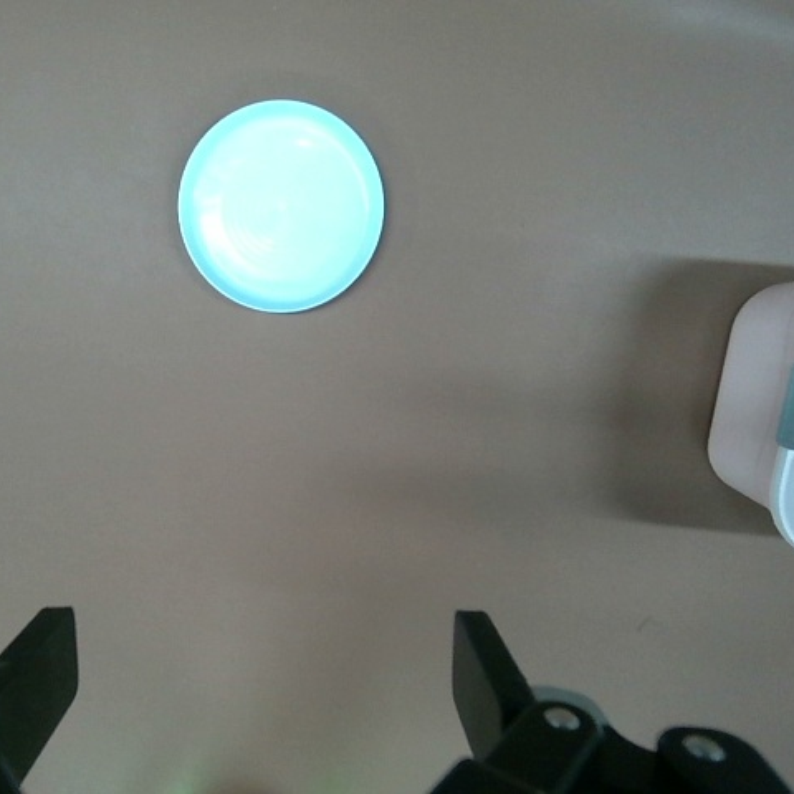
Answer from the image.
will need to grip the blue plate located at <283, 189>, how wide is it
Report lengths in centimeters. About 18 centimeters.
What's the depth to the blue plate located at <283, 189>, in centimeters? The blue plate located at <283, 189> sits about 58 centimeters away.
